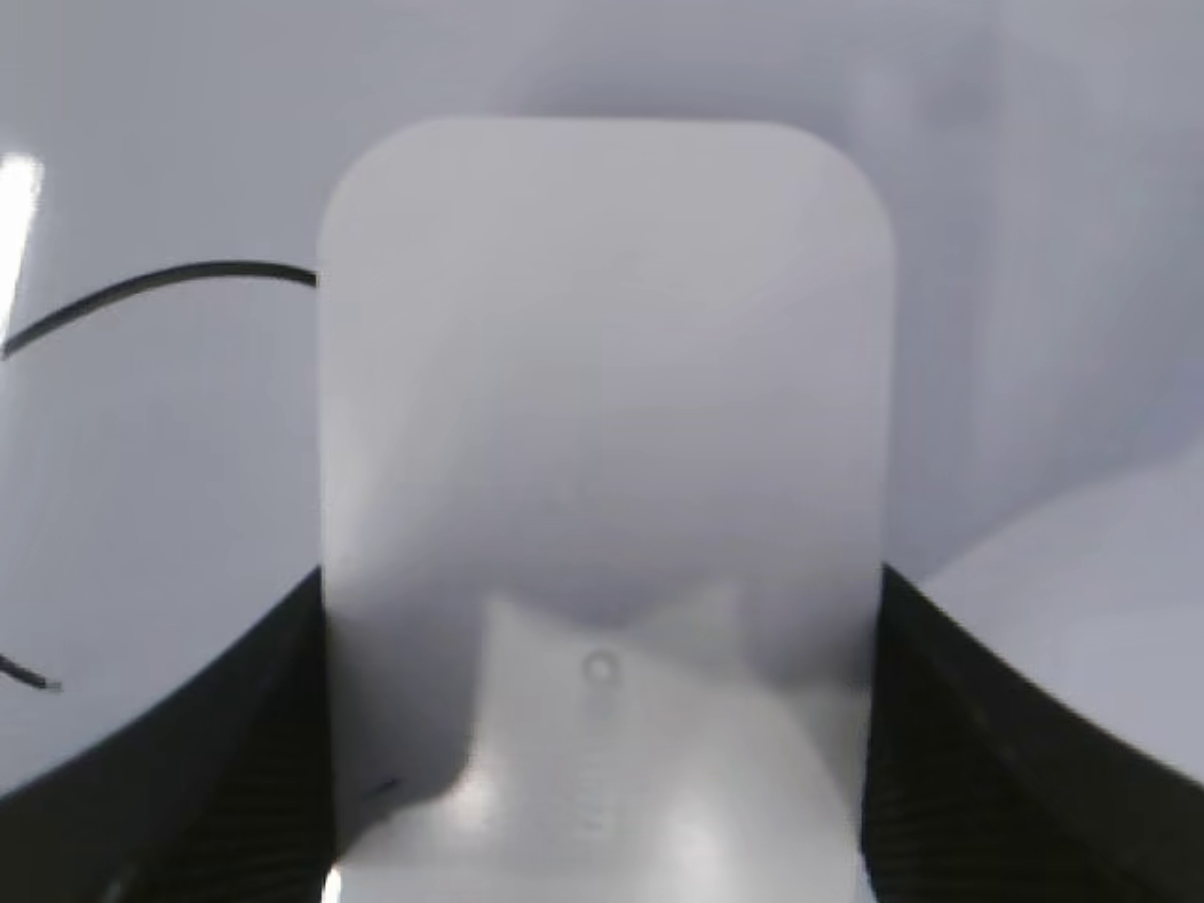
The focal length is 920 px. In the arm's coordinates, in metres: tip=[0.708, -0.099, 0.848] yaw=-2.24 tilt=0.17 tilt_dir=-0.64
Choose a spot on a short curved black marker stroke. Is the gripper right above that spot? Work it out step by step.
Short curved black marker stroke: pixel (19, 672)
Spot straight below the gripper: (597, 610)
Offset right in the image: about -0.093 m
Offset up in the image: about -0.024 m
Image right, in the arm's axes = (cos(yaw), sin(yaw)) = (cos(-2.24), sin(-2.24)) = (-0.620, -0.784)
Image up, in the arm's axes = (-sin(yaw), cos(yaw)) = (0.784, -0.620)
Move = offset right * image right + offset up * image up = -0.093 * (-0.620, -0.784) + (-0.024) * (0.784, -0.620) = (0.039, 0.088) m
Goal = tip + move = (0.708, -0.099) + (0.039, 0.088) = (0.747, -0.011) m
Length of the move = sqrt(0.039^2 + 0.088^2) = 0.096 m
Lined up (within 0.02 m)? 0.096 >= 0.02, so no
